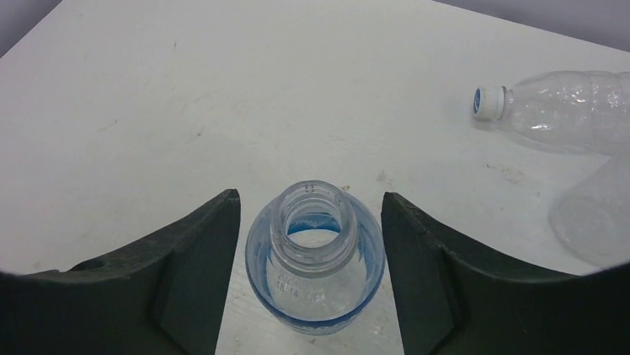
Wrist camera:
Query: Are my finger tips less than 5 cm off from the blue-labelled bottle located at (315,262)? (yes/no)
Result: yes
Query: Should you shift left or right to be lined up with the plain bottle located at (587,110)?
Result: right
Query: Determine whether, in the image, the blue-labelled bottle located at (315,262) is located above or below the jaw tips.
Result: below
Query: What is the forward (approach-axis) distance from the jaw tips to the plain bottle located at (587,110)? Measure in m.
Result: 0.17 m
